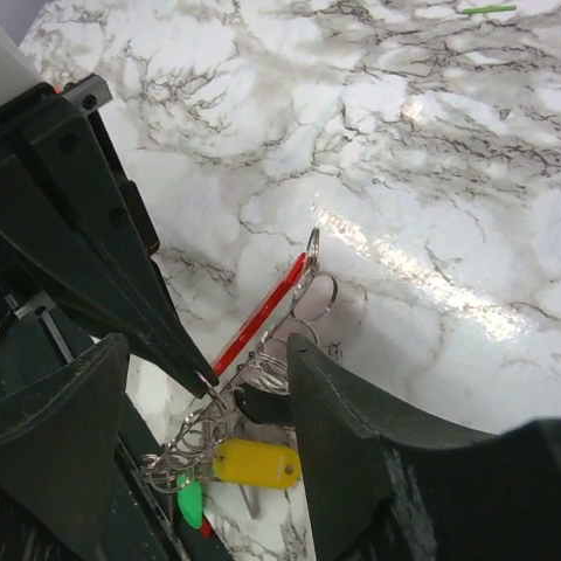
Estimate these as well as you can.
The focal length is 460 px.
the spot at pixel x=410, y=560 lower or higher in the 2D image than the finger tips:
Lower.
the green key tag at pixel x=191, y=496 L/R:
Left.
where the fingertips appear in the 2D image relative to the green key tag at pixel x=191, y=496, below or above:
Above.
